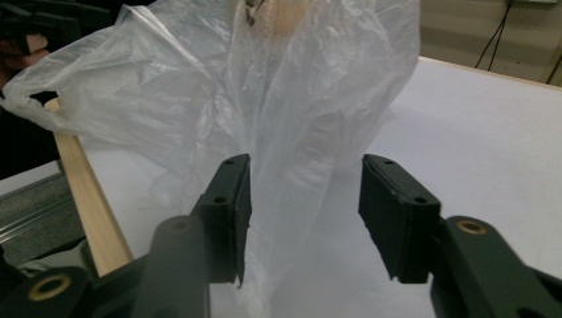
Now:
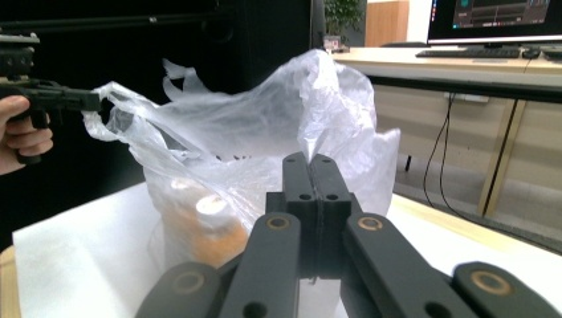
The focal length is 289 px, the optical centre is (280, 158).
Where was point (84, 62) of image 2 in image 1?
out of view
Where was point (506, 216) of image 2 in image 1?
hidden
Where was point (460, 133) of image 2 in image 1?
[512, 44]
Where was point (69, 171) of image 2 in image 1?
hidden
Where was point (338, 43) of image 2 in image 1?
out of view
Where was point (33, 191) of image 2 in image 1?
hidden
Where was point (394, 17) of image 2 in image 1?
out of view
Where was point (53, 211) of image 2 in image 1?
hidden
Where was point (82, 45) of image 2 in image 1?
out of view
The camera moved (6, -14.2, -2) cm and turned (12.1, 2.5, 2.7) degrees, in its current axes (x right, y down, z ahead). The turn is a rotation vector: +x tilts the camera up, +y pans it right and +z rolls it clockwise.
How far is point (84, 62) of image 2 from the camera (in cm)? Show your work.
In image 1: out of view, so can't triangulate
Estimated depth ≈ 116.2 cm
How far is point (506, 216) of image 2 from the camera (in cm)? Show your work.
In image 1: hidden, so can't triangulate
Estimated depth ≈ 142.9 cm
